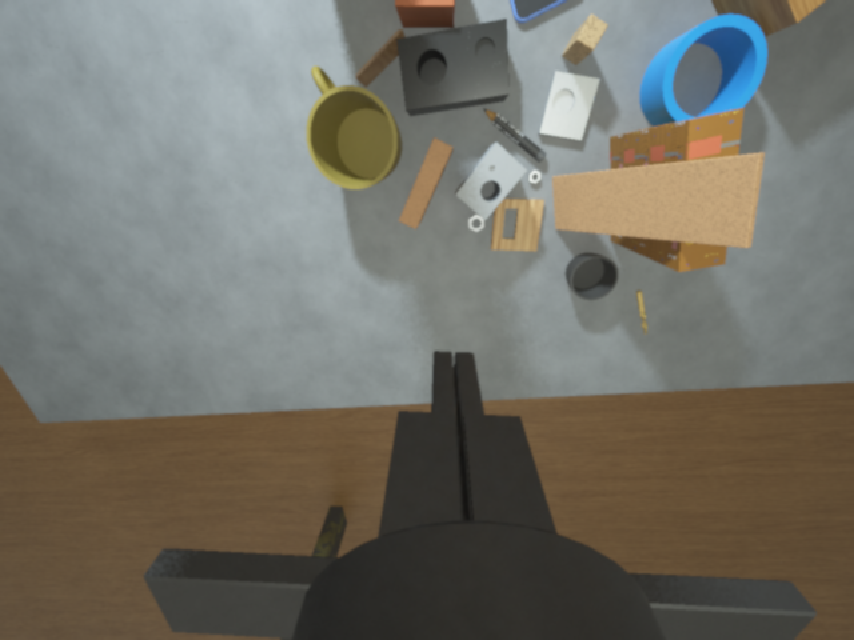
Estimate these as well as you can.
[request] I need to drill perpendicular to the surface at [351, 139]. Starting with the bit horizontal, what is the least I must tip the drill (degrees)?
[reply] About 90 degrees
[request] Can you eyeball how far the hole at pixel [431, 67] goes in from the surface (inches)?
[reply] About 1.4 in
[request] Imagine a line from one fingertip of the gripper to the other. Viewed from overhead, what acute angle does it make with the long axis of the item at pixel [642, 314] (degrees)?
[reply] About 67 degrees
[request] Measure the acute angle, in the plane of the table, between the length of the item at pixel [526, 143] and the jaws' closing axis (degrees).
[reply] About 33 degrees
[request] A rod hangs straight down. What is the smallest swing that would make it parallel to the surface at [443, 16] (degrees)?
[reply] About 0 degrees
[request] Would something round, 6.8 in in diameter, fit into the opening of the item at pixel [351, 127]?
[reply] No
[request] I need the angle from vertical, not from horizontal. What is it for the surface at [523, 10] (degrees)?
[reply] About 88 degrees
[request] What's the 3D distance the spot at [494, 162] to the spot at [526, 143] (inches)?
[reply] About 2.8 in
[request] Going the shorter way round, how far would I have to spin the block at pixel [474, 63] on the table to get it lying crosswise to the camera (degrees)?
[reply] About 7 degrees
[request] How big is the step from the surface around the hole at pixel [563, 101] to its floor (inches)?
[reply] About 0.2 in
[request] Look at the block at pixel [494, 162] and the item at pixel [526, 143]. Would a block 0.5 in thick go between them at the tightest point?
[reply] Yes
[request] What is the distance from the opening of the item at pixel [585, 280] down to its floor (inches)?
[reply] About 1.3 in
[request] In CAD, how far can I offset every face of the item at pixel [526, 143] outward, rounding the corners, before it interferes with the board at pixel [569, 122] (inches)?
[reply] About 0.4 in
